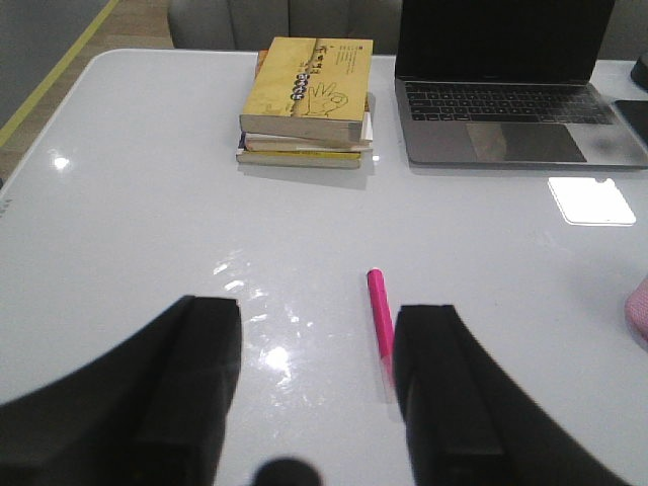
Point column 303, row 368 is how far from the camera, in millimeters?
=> 420 mm
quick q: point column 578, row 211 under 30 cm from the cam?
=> no
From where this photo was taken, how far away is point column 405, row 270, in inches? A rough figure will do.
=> 20 in
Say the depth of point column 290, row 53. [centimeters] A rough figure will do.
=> 69 cm
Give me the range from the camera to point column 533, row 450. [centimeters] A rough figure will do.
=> 7 cm
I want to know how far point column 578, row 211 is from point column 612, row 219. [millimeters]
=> 35 mm
